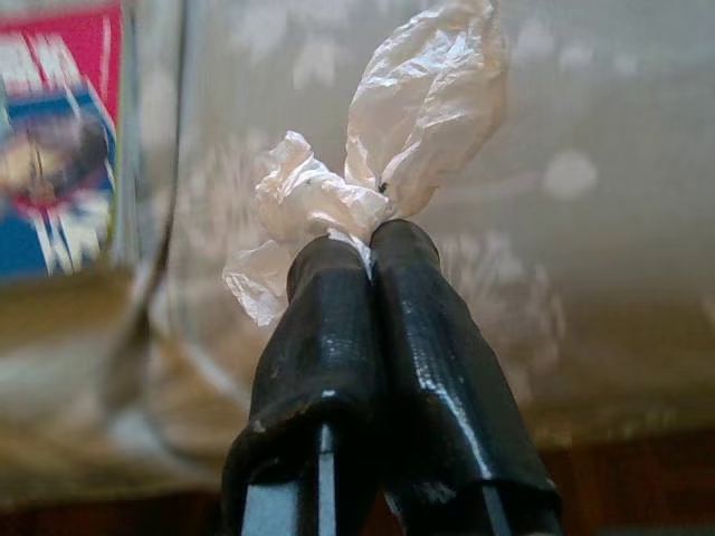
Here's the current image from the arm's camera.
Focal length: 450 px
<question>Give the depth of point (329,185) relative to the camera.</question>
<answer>4.3 inches.</answer>
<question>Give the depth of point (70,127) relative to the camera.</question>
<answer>7.3 inches.</answer>
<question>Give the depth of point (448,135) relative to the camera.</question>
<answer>4.4 inches.</answer>
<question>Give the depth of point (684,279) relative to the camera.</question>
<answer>6.5 inches.</answer>
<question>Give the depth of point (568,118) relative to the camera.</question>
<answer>7.2 inches.</answer>
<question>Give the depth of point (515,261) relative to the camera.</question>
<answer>6.6 inches.</answer>
